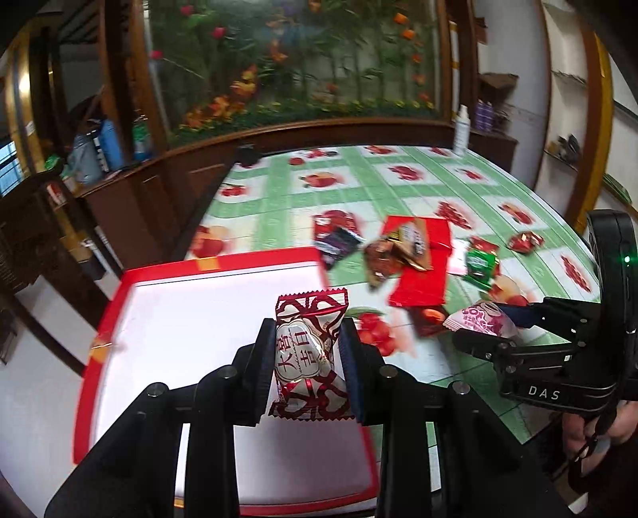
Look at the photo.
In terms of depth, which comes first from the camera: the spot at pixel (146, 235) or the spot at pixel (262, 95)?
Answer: spot at pixel (262, 95)
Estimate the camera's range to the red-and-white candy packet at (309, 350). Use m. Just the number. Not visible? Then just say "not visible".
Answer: 0.104
